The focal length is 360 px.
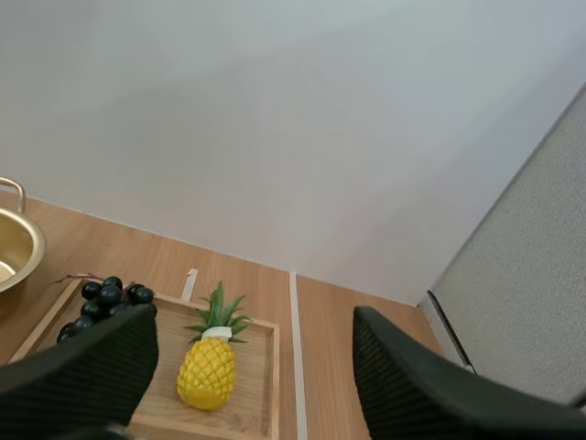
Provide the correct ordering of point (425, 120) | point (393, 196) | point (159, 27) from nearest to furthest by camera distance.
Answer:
point (159, 27) → point (425, 120) → point (393, 196)

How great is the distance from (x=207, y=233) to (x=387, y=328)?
51.7 centimetres

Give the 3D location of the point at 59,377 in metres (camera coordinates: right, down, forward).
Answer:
(-0.047, 0.031, 0.070)

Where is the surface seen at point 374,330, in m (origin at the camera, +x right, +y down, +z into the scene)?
(0.021, 0.028, 0.093)

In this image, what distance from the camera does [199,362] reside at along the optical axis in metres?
0.345

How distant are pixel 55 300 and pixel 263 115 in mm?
346

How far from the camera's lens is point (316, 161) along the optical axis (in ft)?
1.735

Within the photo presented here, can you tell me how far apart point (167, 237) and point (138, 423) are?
1.032 ft

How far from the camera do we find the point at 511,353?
483 millimetres

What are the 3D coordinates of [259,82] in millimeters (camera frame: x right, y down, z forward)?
(-47, -186, 468)

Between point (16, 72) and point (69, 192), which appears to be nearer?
point (16, 72)

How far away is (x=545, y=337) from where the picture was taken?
446mm

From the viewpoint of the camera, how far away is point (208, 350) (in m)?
0.358

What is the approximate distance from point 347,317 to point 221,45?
44.2cm

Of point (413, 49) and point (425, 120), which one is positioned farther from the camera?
point (425, 120)

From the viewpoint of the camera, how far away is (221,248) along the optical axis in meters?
0.600

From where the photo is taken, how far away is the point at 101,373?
0.083m

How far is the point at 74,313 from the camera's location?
39.8 centimetres

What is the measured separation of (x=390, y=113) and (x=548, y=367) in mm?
383

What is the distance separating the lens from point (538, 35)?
0.460 m

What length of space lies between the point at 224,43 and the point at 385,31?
7.98 inches

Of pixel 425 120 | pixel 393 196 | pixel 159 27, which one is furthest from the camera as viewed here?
pixel 393 196
